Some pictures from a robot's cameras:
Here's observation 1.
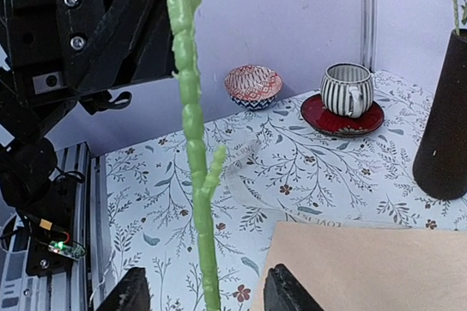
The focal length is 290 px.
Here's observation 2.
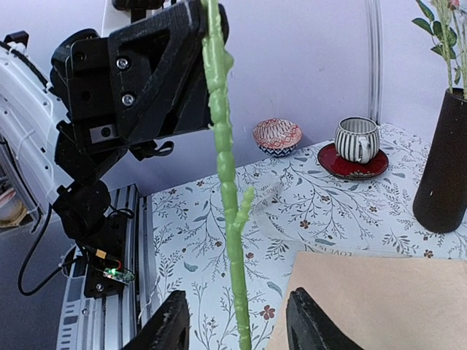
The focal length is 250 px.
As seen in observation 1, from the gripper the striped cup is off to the right.
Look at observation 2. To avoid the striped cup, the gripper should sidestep left.
